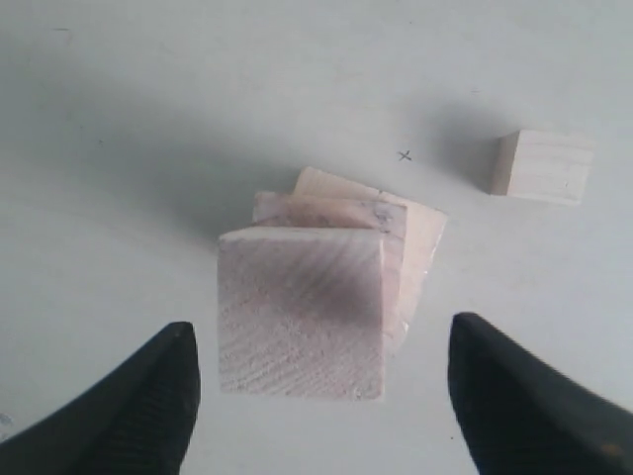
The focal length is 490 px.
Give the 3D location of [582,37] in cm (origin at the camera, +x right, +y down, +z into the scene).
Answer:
(16.9, -11.5, 31.2)

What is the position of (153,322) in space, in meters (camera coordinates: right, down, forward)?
(-0.114, 0.074, 0.348)

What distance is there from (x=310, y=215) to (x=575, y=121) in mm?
217

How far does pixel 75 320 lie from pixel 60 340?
0.02 meters

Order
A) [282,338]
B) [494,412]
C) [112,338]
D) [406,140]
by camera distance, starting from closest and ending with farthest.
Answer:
1. [494,412]
2. [282,338]
3. [406,140]
4. [112,338]

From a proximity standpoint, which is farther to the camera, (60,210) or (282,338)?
(60,210)

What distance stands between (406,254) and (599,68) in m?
0.19

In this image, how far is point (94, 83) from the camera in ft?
1.13

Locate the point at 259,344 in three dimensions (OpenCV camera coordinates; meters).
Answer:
(-0.016, 0.037, 0.144)

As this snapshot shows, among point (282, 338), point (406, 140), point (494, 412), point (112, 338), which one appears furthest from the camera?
point (112, 338)

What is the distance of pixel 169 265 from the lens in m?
0.34

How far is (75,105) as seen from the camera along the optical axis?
0.35 metres

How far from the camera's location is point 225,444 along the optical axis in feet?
1.14

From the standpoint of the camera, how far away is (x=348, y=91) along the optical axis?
12.90 inches

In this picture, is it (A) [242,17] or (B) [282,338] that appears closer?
(B) [282,338]

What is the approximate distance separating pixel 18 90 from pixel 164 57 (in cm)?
11.0

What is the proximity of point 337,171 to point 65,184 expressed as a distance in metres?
0.19

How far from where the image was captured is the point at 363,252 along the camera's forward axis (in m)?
0.14

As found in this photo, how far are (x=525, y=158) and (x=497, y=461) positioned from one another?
22.0 cm

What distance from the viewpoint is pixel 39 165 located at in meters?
0.35

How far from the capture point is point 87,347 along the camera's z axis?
353 mm

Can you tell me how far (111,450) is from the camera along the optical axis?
0.07m

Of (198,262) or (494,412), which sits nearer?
(494,412)
